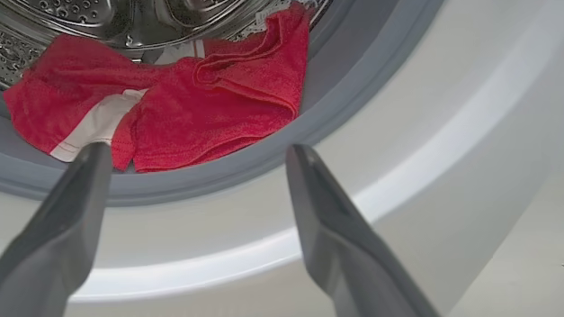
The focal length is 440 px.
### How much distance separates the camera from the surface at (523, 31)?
23.7 centimeters

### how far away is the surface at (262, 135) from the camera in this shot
25.8 centimeters

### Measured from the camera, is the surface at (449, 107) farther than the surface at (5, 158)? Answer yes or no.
yes

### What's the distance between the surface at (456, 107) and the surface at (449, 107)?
0.4 centimeters

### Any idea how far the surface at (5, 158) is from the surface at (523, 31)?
28.0 centimeters

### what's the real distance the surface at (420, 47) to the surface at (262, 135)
9.7 centimeters

